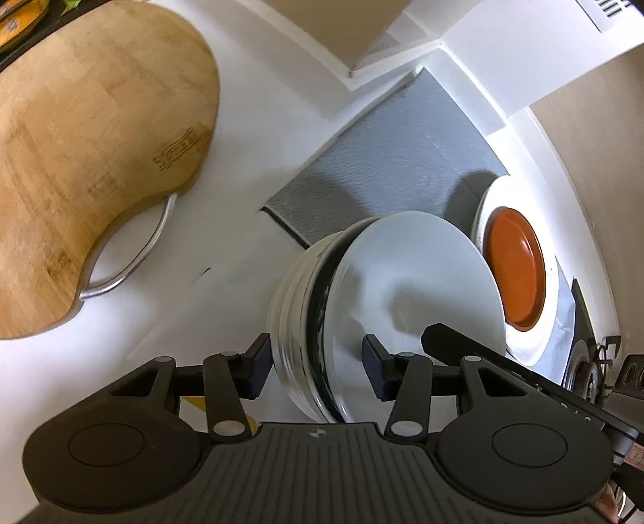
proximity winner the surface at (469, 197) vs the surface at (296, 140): the surface at (296, 140)
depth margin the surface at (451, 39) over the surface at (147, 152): 10 centimeters
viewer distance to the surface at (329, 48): 18 centimeters
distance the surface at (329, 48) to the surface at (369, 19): 4 centimeters
